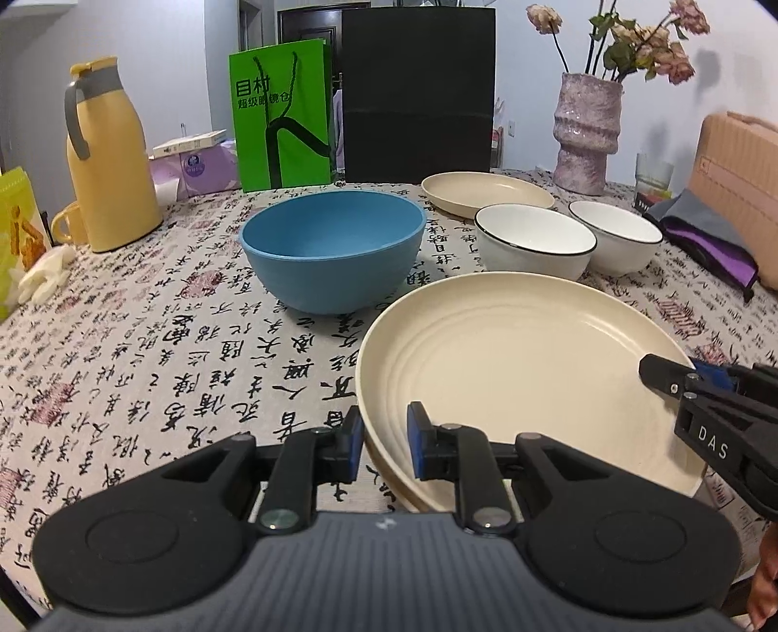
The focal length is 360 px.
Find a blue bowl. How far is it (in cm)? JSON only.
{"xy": [365, 231], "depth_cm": 35.4}
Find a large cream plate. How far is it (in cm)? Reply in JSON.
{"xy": [490, 187], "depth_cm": 57.9}
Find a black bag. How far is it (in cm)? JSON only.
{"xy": [417, 66], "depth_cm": 50.3}
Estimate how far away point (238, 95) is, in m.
0.53
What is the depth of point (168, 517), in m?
0.05
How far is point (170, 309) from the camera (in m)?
0.32
